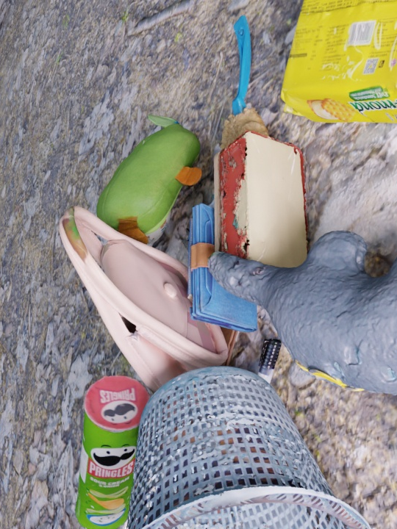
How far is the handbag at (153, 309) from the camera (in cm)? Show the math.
Opposite edges: (78, 206), (174, 378)
Physical span: about 22.2 cm
Span in pixels = sqrt((174 - 78)^2 + (378 - 206)^2) = 197 px
Focal length: about 670 px
Depth = focal length * physical span / span in pixels = 670 * 22.2 / 197 = 75.5 cm
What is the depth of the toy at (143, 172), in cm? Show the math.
Opposite edges: (186, 128), (122, 234)
Physical span: about 17.1 cm
Span in pixels = sqrt((186 - 122)^2 + (234 - 128)^2) = 124 px
Depth = focal length * physical span / span in pixels = 670 * 17.1 / 124 = 92.4 cm
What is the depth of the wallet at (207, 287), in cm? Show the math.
Opposite edges: (210, 205), (210, 323)
Physical span: about 13.6 cm
Span in pixels = 323 - 205 = 118 px
Depth = focal length * physical span / span in pixels = 670 * 13.6 / 118 = 77.2 cm
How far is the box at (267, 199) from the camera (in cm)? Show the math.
Opposite edges: (264, 135), (264, 263)
Physical span: about 14.1 cm
Span in pixels = 263 - 135 = 128 px
Depth = focal length * physical span / span in pixels = 670 * 14.1 / 128 = 73.8 cm
